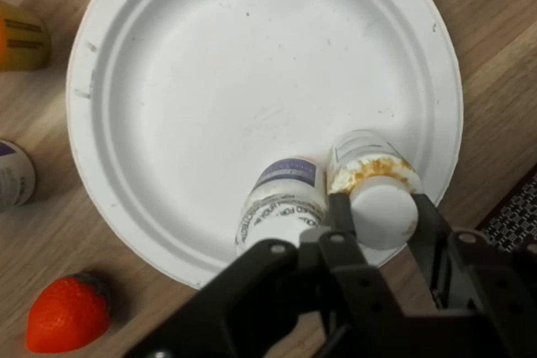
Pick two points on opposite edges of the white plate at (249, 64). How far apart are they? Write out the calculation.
Actual size ~ 22.2 cm
Edges: (68, 126), (463, 126)
Apparent size = 463 - 68 = 395 px
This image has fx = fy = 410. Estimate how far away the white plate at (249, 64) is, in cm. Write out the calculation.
Depth = focal length * actual size / apparent size = 410 * 22.2 / 395 = 23.0 cm
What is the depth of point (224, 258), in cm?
25.9
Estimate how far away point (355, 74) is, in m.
0.234
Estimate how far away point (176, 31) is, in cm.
23.5
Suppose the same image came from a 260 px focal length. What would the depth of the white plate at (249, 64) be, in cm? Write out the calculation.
Depth = focal length * actual size / apparent size = 260 * 22.2 / 395 = 14.6 cm
